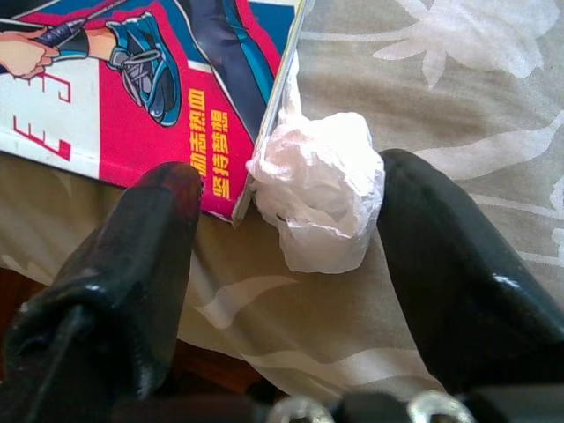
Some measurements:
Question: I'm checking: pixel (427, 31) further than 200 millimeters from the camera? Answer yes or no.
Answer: No

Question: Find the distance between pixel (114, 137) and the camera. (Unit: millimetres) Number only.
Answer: 118

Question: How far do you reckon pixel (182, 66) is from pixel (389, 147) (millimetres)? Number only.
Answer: 72

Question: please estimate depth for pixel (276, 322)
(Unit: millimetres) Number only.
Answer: 122

